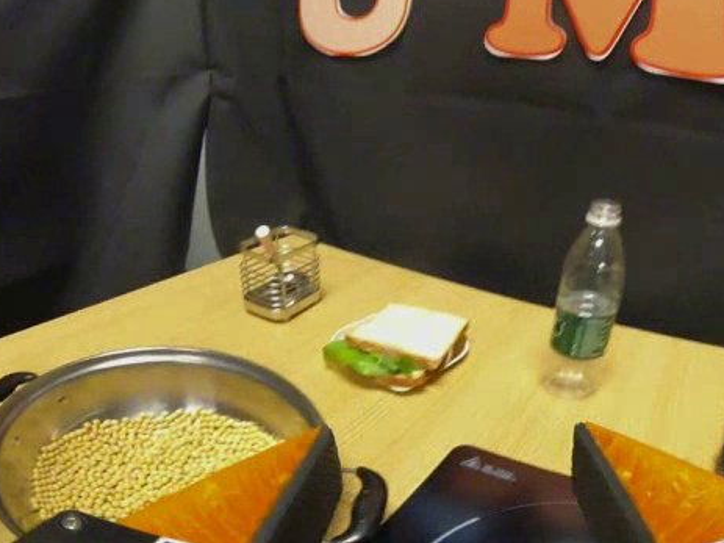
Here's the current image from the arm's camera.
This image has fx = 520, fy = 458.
camera to the point at 559,188 distance pls
In inches, please. Just the number.
24.6
camera to the point at 80,27 distance pls
In inches, please. Just the number.
33.4
camera to the point at 494,310 distance pls
In inches, please. Just the number.
24.7
camera to the point at 266,382 distance pls
In inches, please. Just the number.
15.3
camera to the point at 200,5 distance pls
In inches, please. Just the number.
35.4
camera to the point at 152,208 distance pls
In inches, please. Just the number.
40.6
How far does the point at 250,17 lie from the point of view of this shot? In inches, please. Just the number.
33.8
